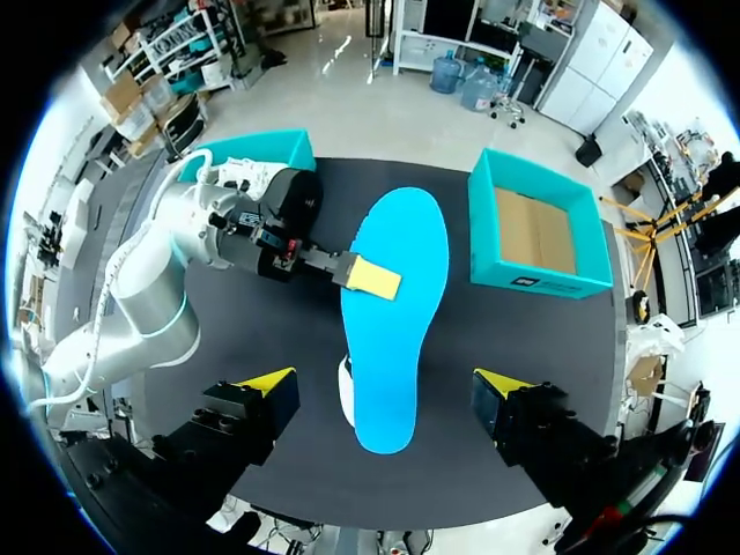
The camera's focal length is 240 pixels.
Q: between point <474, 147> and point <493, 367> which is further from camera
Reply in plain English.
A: Of the pair point <474, 147> and point <493, 367>, the one farther out is point <474, 147>.
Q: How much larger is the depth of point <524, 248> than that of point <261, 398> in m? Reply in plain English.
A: From the camera, point <524, 248> is more distant than point <261, 398> by 0.491 metres.
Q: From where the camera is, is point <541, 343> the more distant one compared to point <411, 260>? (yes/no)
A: Yes.
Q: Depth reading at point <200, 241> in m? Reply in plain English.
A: Point <200, 241> is at a depth of 0.199 metres.
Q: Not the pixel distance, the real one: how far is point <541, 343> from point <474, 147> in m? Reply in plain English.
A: The distance from point <541, 343> to point <474, 147> is 1.713 metres.
